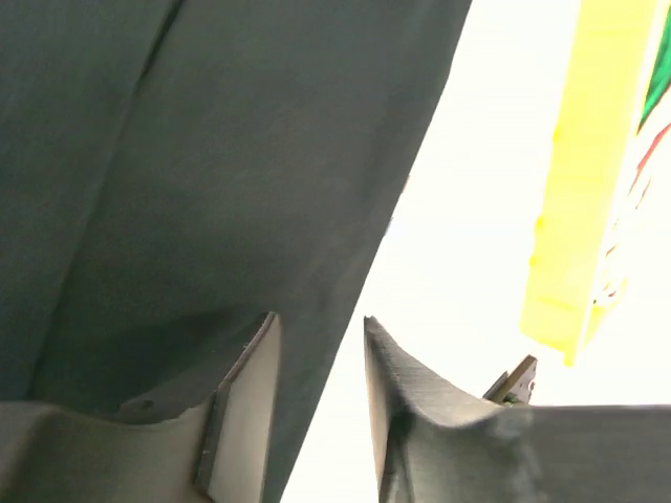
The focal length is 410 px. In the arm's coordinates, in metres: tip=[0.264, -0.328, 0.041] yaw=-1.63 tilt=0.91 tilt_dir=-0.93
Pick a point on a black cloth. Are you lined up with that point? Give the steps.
Black cloth: at (208, 154)
Spot straight below the gripper: (267, 297)
Gap right in the image ≈ -0.022 m
Gap up in the image ≈ 0.058 m
Image right, in the arm's axes = (cos(yaw), sin(yaw)) = (cos(-1.63), sin(-1.63)) = (-0.059, -0.998)
Image up, in the arm's axes = (-sin(yaw), cos(yaw)) = (0.998, -0.059)
Move = gap right · image right + gap up · image up = -0.022 · (-0.059, -0.998) + 0.058 · (0.998, -0.059) = (0.059, 0.019) m
Target = tip + move = (0.264, -0.328) + (0.059, 0.019) = (0.323, -0.309) m
Distance to move = √(0.059² + 0.019²) = 0.062 m
Lined up (within 0.02 m)? 0.062 ≥ 0.02, so no
